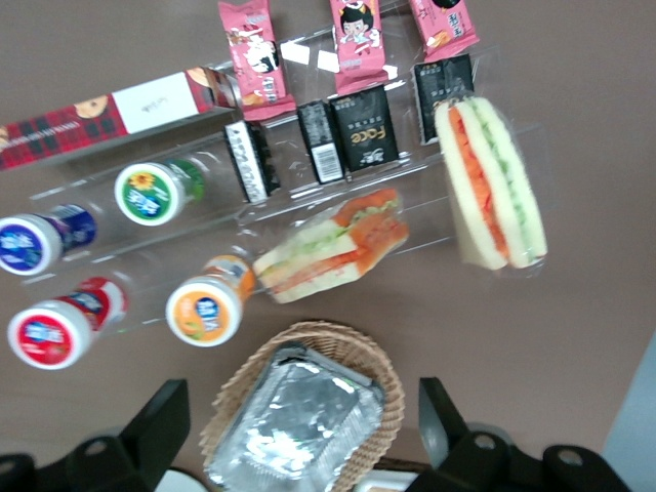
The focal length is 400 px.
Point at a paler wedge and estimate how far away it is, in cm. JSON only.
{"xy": [495, 185], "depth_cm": 29.2}
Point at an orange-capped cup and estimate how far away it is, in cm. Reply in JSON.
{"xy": [204, 312], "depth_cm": 30.4}
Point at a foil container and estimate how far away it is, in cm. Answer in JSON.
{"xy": [298, 429], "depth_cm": 51.5}
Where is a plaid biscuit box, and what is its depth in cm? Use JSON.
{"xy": [60, 129], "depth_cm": 38.3}
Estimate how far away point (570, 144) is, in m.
0.493
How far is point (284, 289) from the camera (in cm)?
35.3
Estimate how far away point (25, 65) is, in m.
0.472
